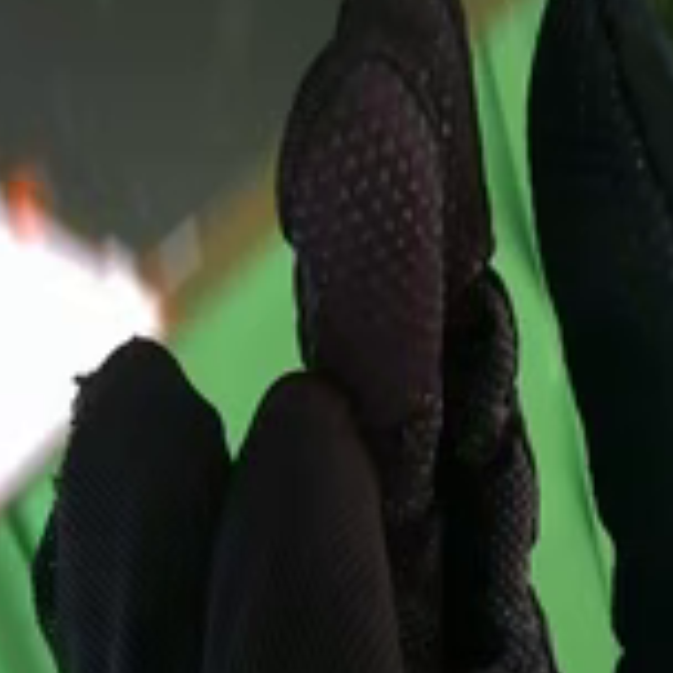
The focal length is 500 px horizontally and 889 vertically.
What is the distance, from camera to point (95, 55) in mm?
160

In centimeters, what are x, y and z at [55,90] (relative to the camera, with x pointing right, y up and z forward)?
(-8.8, 4.3, 15.8)

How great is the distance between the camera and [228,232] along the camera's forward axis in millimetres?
348

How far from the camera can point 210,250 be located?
34.4 cm

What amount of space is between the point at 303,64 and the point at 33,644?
1.362 m

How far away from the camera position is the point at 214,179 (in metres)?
0.278

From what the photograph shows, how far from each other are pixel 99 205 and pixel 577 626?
54.03 inches

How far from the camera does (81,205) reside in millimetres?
206

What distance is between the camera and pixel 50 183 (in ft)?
0.604

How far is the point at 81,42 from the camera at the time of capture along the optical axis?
153mm

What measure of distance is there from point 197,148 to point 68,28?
0.096 meters

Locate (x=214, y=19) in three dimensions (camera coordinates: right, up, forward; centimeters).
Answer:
(-4.6, 6.6, 19.0)

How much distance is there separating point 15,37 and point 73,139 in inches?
1.64

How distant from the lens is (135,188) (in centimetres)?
22.7

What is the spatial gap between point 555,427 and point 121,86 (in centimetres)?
131.4

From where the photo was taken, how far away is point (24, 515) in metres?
1.285

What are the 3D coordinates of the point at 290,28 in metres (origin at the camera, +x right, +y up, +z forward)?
(-0.021, 0.078, 0.231)
